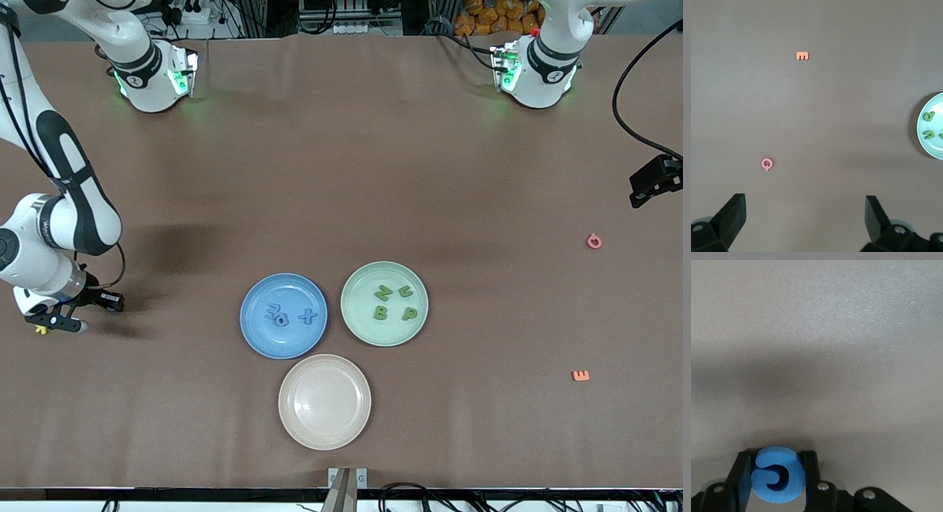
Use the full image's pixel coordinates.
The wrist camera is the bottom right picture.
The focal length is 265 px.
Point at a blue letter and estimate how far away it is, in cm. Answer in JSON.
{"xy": [776, 476], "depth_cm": 15.1}
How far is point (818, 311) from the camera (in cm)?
14.8
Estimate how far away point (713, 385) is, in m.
0.155
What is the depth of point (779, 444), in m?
0.157
